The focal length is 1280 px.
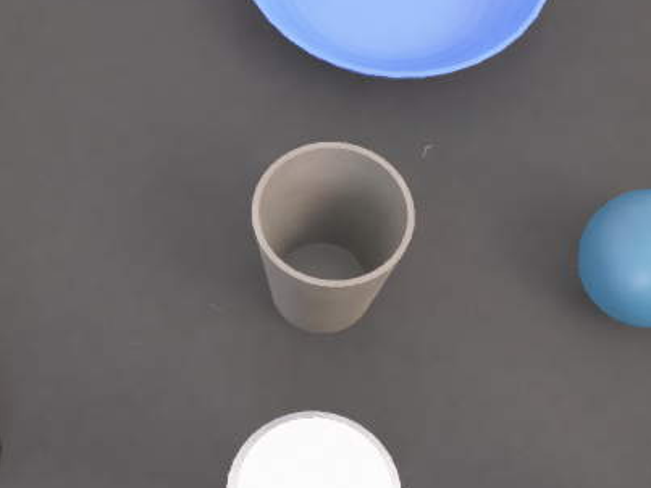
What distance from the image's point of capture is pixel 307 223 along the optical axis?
2.085ft

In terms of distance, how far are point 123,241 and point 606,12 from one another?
301 millimetres

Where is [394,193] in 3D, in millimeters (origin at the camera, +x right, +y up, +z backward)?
(32, 23, -588)

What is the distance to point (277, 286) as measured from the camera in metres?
0.595

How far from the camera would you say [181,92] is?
691 millimetres

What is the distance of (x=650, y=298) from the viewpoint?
600 mm

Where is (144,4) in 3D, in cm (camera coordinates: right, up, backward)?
(-10.1, 13.4, -71.5)

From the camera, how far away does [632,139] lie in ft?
2.282

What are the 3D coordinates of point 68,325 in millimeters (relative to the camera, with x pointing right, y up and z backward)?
(-127, -40, -627)

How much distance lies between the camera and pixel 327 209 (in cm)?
62.8

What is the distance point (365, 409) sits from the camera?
2.029 feet

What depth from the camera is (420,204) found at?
0.670m

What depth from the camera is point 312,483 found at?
476 mm
